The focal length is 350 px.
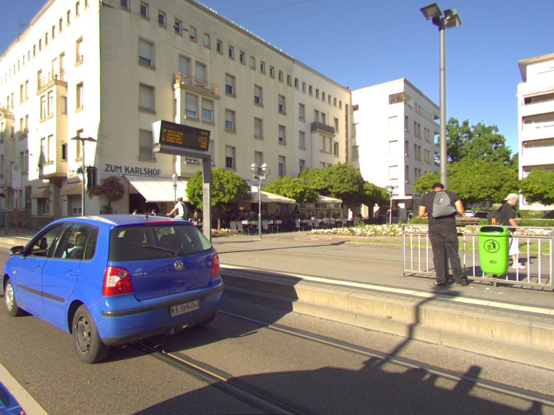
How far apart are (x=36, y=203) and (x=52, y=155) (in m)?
6.94

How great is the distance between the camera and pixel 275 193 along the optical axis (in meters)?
28.0

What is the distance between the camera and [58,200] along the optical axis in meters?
27.4

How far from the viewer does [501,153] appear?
69.4 m

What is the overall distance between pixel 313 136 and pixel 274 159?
26.6ft

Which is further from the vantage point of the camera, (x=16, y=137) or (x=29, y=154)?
(x=16, y=137)

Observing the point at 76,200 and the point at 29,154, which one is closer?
the point at 76,200

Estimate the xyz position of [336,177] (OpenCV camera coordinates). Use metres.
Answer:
(5.67, -2.78, 33.24)

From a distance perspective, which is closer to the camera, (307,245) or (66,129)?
(307,245)

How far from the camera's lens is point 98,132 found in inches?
877

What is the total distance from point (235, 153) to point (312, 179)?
8571 mm

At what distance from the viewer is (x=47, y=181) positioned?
27.6m

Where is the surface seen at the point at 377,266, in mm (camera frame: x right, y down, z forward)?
(2275, 1298, 7938)

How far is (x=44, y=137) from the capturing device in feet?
86.8

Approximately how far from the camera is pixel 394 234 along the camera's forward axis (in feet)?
57.6

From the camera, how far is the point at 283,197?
2896cm

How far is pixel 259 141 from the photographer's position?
34945 millimetres

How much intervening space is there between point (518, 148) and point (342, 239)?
35.8 metres

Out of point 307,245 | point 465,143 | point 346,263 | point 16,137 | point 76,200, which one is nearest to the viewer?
point 346,263

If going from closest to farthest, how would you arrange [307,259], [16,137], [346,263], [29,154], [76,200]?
[346,263], [307,259], [76,200], [29,154], [16,137]

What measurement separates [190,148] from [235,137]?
23.4 meters

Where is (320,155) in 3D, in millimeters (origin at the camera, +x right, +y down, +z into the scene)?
(5328, -6210, 42682)

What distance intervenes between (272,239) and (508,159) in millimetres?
73872
